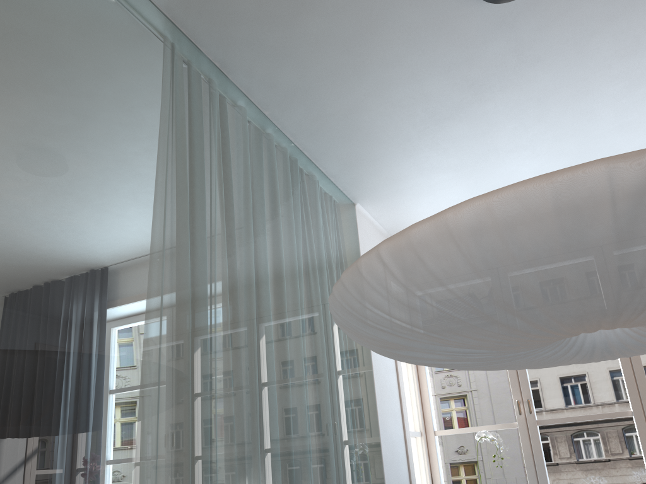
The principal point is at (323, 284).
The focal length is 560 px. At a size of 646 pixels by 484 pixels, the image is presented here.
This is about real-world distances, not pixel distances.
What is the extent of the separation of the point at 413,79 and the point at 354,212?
3.89ft

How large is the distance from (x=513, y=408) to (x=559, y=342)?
59.6 meters

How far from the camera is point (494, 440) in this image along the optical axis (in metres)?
3.62

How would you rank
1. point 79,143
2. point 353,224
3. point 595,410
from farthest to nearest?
point 595,410 → point 353,224 → point 79,143

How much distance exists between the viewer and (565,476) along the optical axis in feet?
175

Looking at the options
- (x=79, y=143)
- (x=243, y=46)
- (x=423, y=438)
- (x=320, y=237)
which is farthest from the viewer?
(x=423, y=438)

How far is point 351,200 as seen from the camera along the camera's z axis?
3.54 metres

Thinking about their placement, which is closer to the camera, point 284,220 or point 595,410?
point 284,220

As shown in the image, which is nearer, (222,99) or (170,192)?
(170,192)

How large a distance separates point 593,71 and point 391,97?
909 millimetres

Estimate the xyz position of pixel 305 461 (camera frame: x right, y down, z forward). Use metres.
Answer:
(-0.07, 0.73, 2.28)

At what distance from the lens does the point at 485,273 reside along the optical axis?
1.09 m

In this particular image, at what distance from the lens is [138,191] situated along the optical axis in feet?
5.51

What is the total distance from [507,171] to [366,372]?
4.80ft

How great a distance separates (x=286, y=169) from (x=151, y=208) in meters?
1.10

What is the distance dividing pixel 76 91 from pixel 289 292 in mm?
1214

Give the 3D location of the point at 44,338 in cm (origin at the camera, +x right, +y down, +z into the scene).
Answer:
(-64, 12, 128)

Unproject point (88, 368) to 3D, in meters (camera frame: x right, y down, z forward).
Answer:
(-0.58, 0.21, 1.37)

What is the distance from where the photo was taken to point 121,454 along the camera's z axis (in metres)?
1.41

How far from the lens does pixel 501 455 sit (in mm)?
56272

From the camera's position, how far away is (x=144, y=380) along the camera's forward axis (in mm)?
1539

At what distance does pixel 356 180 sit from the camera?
329cm

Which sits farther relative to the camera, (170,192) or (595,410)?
(595,410)
